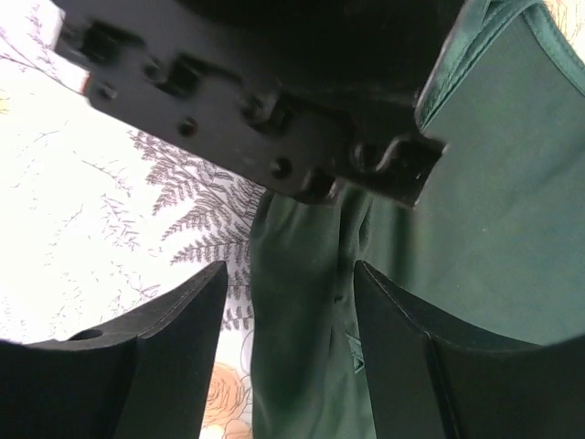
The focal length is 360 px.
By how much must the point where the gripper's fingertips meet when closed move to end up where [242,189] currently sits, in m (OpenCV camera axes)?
(-0.022, -0.035, 0.021)

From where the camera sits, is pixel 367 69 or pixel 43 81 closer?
pixel 367 69

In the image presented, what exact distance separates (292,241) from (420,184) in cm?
9.0

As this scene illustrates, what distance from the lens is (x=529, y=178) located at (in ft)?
0.55

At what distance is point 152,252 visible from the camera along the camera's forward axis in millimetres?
175

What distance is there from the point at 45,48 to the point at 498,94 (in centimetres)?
20.4

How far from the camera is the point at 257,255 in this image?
151mm

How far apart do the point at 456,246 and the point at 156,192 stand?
147 millimetres

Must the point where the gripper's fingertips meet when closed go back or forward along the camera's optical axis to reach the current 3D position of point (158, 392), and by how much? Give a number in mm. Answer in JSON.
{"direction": "back", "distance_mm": 74}

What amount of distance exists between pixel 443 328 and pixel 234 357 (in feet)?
0.44

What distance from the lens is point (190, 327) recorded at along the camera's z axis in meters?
0.10

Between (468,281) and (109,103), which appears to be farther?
(468,281)

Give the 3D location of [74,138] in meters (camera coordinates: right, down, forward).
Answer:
(-0.101, -0.039, 0.165)

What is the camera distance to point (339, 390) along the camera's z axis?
16.9cm

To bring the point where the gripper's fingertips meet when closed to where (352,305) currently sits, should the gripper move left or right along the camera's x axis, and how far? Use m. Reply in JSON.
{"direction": "right", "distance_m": 0.028}

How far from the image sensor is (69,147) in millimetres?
166

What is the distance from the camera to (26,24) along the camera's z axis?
15.6 centimetres

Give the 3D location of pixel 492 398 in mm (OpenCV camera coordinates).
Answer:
(29, 25, 52)

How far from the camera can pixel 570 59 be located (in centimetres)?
15.8

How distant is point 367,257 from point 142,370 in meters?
0.12

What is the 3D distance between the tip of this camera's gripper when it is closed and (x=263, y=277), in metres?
0.01

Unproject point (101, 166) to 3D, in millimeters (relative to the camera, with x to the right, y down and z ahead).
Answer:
(-90, -27, 168)

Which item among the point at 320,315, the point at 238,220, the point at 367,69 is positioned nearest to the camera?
the point at 367,69

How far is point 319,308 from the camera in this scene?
5.87 inches

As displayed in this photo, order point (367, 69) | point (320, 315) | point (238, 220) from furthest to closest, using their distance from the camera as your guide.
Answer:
1. point (238, 220)
2. point (320, 315)
3. point (367, 69)

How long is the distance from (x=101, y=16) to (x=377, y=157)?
0.06m

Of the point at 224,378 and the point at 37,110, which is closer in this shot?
the point at 37,110
